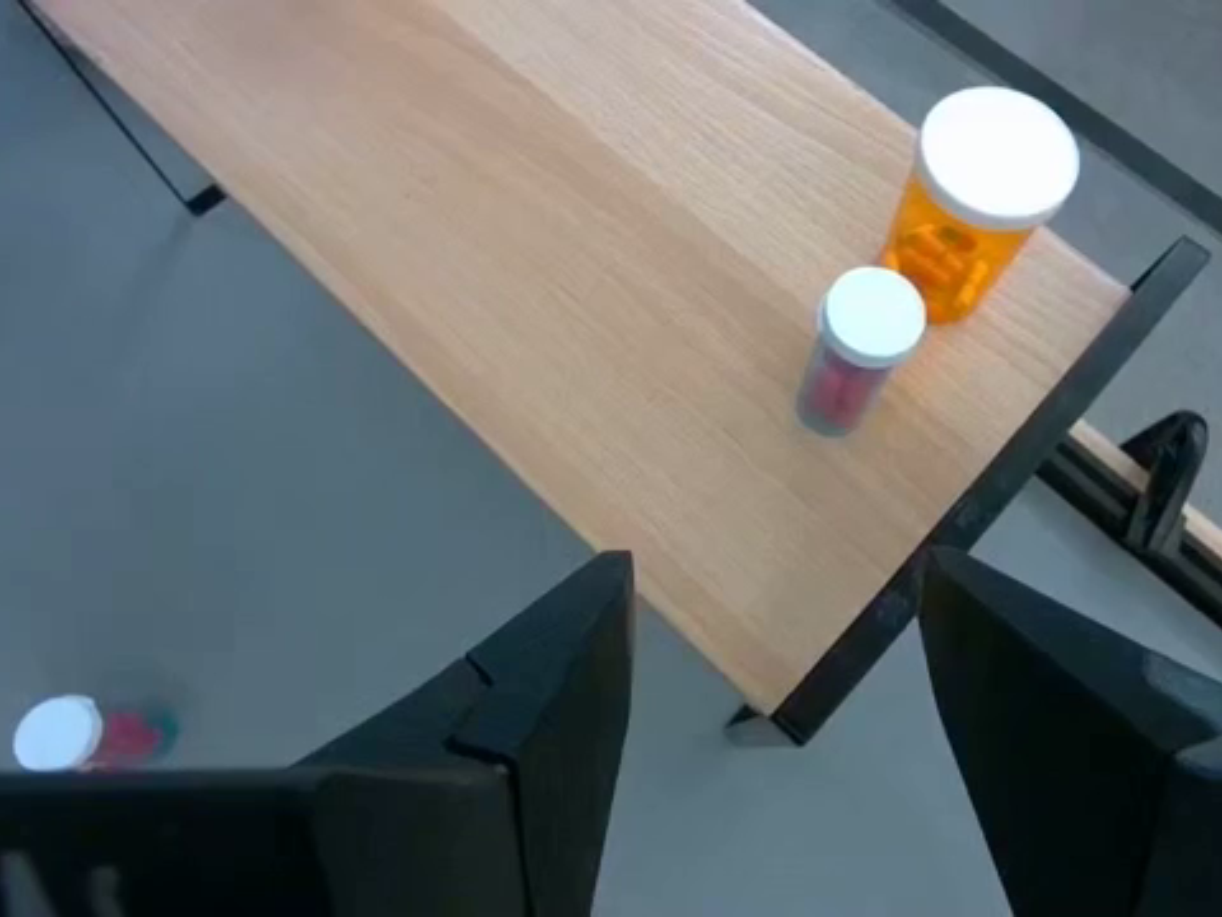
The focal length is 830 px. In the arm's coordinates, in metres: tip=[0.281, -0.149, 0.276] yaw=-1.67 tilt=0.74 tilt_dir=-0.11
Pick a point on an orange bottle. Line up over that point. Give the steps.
Orange bottle: at (991, 189)
Going straight down, the gripper lands at: (745, 699)
Gap right in the image ≈ 0.064 m
Gap up in the image ≈ 0.125 m
Image right, in the arm's axes = (cos(yaw), sin(yaw)) = (cos(-1.67), sin(-1.67)) = (-0.099, -0.995)
Image up, in the arm's axes = (-sin(yaw), cos(yaw)) = (0.995, -0.099)
Move = gap right × image right + gap up × image up = 0.064 × (-0.099, -0.995) + 0.125 × (0.995, -0.099) = (0.118, -0.076) m
Target = tip + move = (0.281, -0.149) + (0.118, -0.076) = (0.399, -0.225) m
Length of the move = √(0.118² + (-0.076)²) = 0.140 m
Already lined up (within 0.02 m)? 0.140 ≥ 0.02, so no
